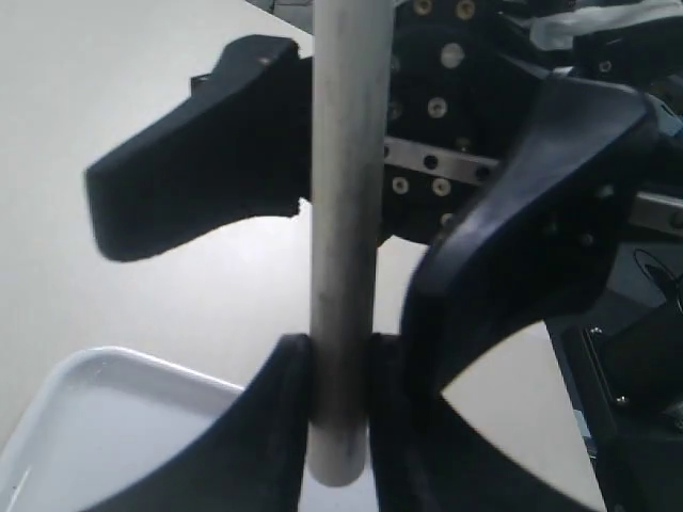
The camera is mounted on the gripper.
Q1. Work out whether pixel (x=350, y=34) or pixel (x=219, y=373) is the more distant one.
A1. pixel (x=219, y=373)

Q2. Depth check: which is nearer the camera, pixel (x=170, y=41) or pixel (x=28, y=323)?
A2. pixel (x=28, y=323)

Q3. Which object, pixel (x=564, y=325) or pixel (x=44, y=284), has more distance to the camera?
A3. pixel (x=564, y=325)

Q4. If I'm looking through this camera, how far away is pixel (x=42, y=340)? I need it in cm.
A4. about 28.0 cm

